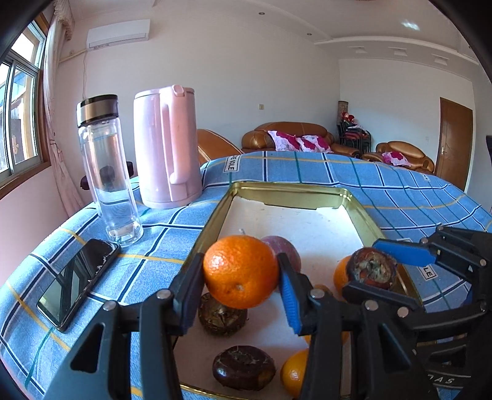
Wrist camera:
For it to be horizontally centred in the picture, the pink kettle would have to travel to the right.
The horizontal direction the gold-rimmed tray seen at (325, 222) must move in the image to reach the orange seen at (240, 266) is left.
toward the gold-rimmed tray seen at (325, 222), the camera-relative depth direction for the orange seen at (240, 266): farther
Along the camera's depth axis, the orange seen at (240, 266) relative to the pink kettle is closer.
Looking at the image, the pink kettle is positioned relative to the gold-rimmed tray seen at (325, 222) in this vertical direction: up.
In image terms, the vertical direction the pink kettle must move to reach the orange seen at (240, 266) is down.
